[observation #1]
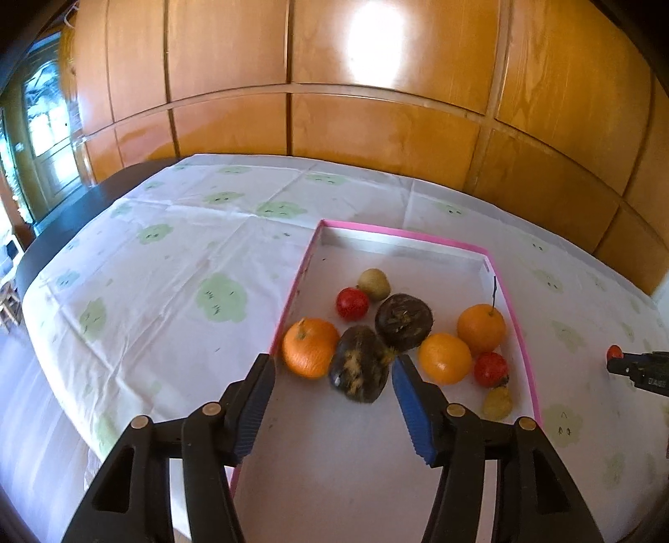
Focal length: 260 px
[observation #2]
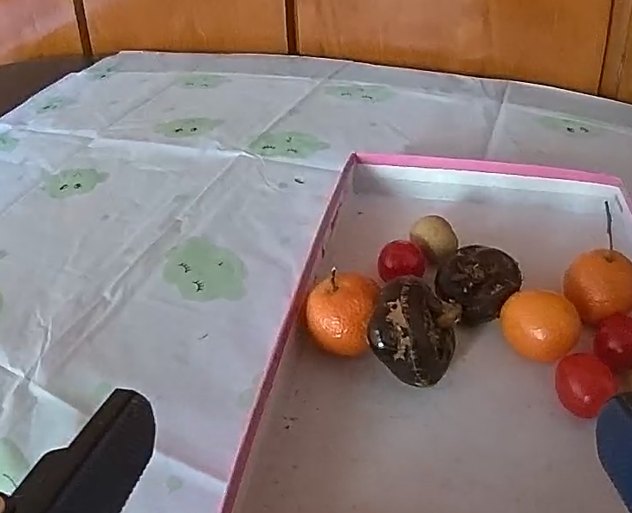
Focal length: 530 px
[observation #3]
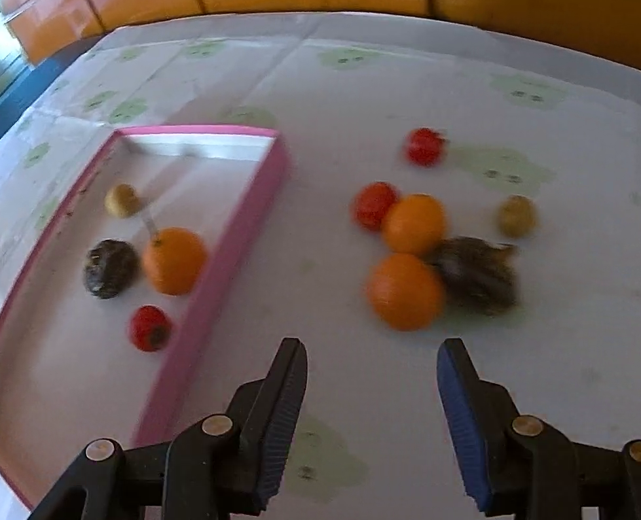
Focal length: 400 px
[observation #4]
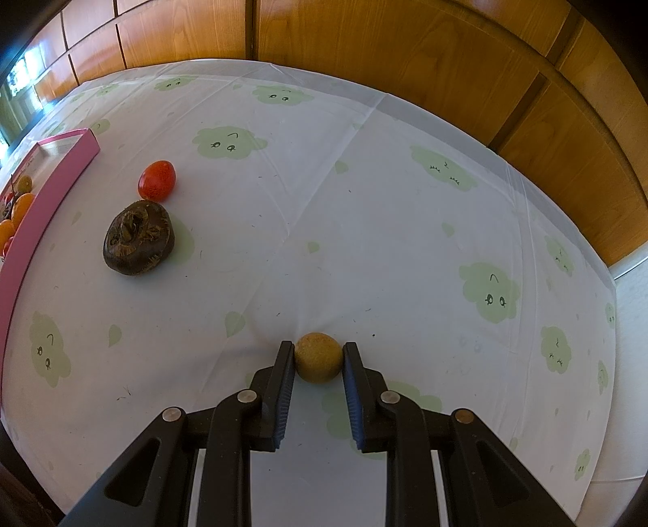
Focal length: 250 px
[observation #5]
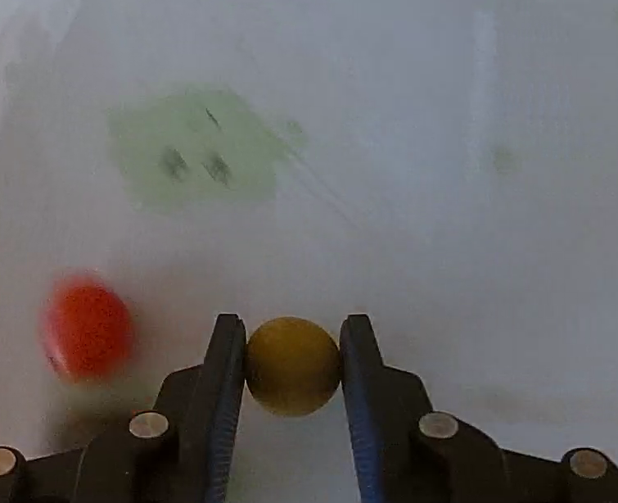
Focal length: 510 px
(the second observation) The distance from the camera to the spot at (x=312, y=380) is 24.2 centimetres.
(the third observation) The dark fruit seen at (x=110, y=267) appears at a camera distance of 24.3 centimetres.
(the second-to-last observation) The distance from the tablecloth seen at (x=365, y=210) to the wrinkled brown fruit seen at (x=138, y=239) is 14.1 centimetres.
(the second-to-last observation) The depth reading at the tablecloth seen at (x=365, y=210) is 15.9 centimetres.
